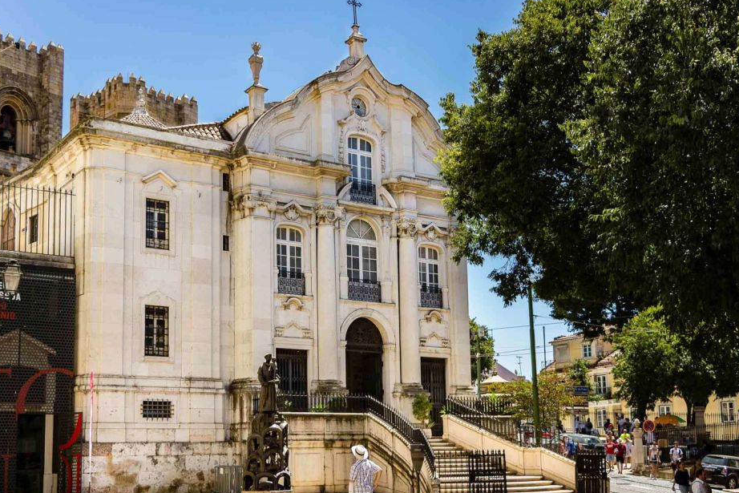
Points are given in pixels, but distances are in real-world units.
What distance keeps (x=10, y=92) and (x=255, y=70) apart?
34.9 meters

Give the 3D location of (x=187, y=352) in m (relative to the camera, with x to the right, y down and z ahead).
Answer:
(-5.69, 3.32, 30.28)

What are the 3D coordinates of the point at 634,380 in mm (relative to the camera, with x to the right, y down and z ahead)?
(12775, 6455, 46518)

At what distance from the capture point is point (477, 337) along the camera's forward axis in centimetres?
6191

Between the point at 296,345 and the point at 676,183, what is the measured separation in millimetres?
16257

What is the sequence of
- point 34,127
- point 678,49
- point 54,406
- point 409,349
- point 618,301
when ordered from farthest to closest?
point 34,127 > point 618,301 > point 409,349 > point 54,406 > point 678,49

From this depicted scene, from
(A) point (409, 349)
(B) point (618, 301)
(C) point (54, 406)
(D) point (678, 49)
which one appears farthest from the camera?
(B) point (618, 301)

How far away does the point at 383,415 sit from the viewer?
30.3m

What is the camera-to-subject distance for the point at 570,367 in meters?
76.4

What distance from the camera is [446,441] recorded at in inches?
1264

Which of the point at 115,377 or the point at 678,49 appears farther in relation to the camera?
the point at 115,377

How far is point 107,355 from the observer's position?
28.4 m

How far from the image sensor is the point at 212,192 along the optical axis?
31.8 metres

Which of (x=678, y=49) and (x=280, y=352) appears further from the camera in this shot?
(x=280, y=352)

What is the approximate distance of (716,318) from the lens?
19.7 m

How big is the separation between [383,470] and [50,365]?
10270 millimetres

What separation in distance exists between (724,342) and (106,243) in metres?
17.7

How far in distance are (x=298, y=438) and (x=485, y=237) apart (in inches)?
334

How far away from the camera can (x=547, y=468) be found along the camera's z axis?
28.6 m

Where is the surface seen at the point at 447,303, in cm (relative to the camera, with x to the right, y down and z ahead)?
(291, 212, 3593)

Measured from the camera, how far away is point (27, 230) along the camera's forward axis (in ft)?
109

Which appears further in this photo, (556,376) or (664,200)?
(556,376)

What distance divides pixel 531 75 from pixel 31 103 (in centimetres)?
4749
